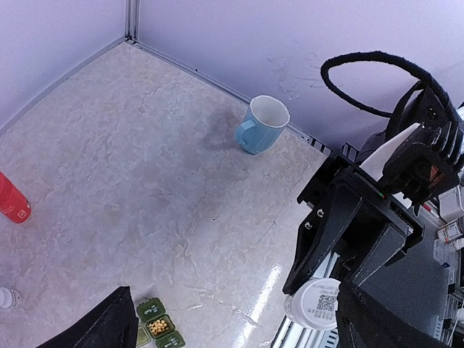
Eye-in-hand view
Query: If the image is covered over from the bottom upward, is the white pill bottle at (x=313, y=304) hidden before the pale blue mug?
Result: yes
Query: If a lamp at the camera lit two equally pale objects, which would get more light, the white pill bottle at (x=313, y=304) or the pale blue mug?
Result: the white pill bottle
Query: If the camera fired its flash, would the pale blue mug catch less of that light than the white pill bottle at (x=313, y=304)?
Result: yes
